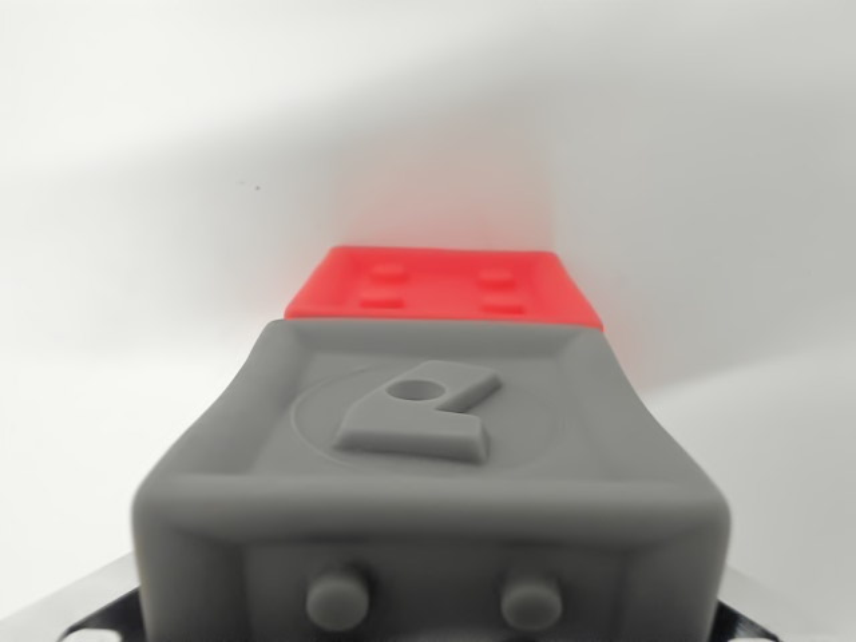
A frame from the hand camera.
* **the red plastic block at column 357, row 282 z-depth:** 0.139 metres
